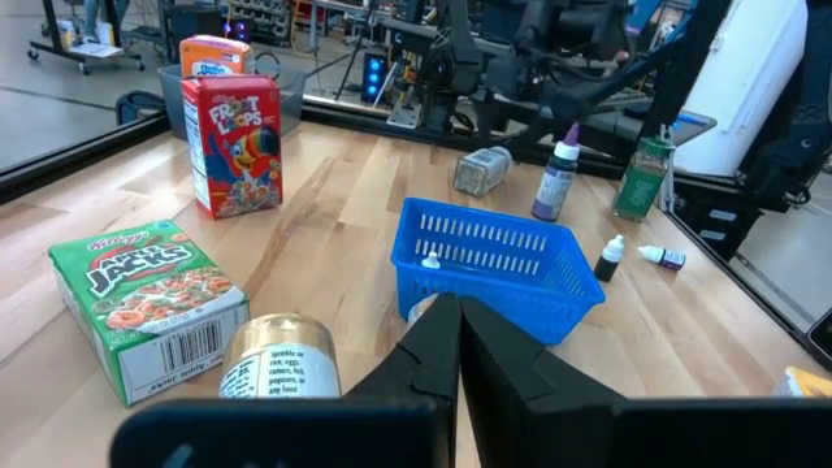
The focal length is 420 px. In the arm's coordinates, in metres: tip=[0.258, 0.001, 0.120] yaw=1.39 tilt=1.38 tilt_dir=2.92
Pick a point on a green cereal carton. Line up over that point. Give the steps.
Green cereal carton: pixel (146, 306)
Going straight down, the gripper lands: below the picture
Gap right in the picture ≈ -0.158 m
Gap up in the picture ≈ 0.111 m
Picture right, in the arm's axes = (cos(yaw), sin(yaw)) = (cos(1.39), sin(1.39)) = (0.180, 0.984)
Picture up, in the arm's axes = (-sin(yaw), cos(yaw)) = (-0.984, 0.180)
Move = gap right × picture right + gap up × picture up = -0.158 × (0.180, 0.984) + 0.111 × (-0.984, 0.180) = (-0.138, -0.135) m
Goal = tip + move = (0.258, 0.001) + (-0.138, -0.135) = (0.120, -0.134) m
Distance to move = √((-0.138)² + (-0.135)²) = 0.193 m
Lined up to begin with (within 0.02 m)? 0.193 ≥ 0.02, so no
